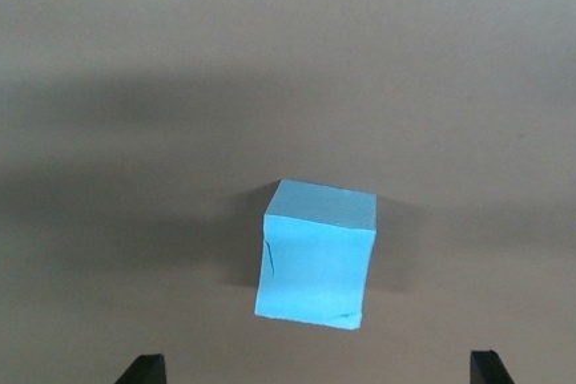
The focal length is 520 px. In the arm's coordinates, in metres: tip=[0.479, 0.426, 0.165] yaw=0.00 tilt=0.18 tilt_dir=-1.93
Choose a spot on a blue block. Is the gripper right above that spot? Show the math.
Blue block: pixel (318, 226)
Spot straight below the gripper: (342, 234)
Offset right in the image ≈ -0.012 m
Offset up in the image ≈ 0.005 m
Image right, in the arm's axes = (cos(yaw), sin(yaw)) = (cos(0.00), sin(0.00)) = (1.000, 0.000)
Image up, in the arm's axes = (-sin(yaw), cos(yaw)) = (0.000, 1.000)
Move = offset right × image right + offset up × image up = -0.012 × (1.000, 0.000) + 0.005 × (0.000, 1.000) = (-0.012, 0.005) m
Goal = tip + move = (0.479, 0.426) + (-0.012, 0.005) = (0.467, 0.431) m
Length of the move = √((-0.012)² + 0.005²) = 0.013 m
Lined up (within 0.02 m)? 0.013 < 0.02, so yes
